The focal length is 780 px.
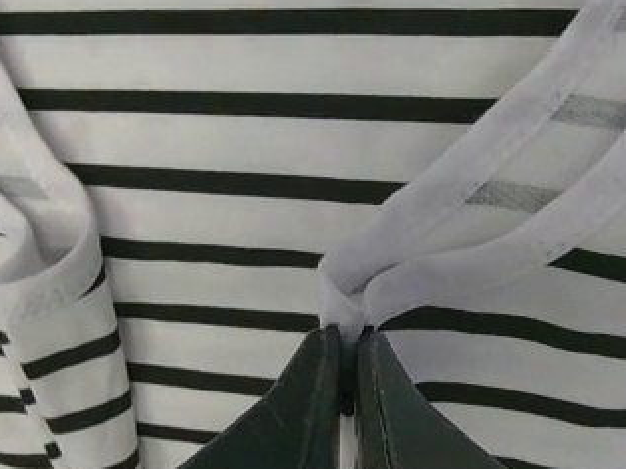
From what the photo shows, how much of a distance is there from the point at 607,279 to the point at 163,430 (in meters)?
0.128

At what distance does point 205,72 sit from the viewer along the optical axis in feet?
0.602

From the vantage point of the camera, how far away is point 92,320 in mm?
204

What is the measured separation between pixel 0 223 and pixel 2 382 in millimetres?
52

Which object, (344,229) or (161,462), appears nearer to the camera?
(344,229)

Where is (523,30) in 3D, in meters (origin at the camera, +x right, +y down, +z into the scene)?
(0.043, -0.042, 0.160)

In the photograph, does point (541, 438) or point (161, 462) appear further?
point (161, 462)

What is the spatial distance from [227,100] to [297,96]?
1.7 centimetres

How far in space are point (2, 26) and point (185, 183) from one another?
5.9cm

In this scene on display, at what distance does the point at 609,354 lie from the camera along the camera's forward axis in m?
0.173

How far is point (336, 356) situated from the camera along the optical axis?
0.130m

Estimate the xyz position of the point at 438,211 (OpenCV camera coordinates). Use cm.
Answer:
(2.7, -0.5, 16.8)

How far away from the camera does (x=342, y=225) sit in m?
0.185

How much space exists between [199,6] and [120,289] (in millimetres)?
77

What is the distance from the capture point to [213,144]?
18.8 cm

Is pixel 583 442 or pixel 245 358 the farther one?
pixel 245 358

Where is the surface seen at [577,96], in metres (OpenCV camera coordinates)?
(0.053, -0.028, 0.156)

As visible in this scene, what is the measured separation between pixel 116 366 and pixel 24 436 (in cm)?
4.5

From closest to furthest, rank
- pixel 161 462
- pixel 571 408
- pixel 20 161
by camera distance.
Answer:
pixel 571 408, pixel 20 161, pixel 161 462

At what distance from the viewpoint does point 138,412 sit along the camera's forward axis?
223mm

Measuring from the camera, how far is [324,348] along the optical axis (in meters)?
0.131

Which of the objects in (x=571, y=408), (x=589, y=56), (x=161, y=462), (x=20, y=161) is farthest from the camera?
(x=161, y=462)

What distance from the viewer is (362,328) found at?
163 mm
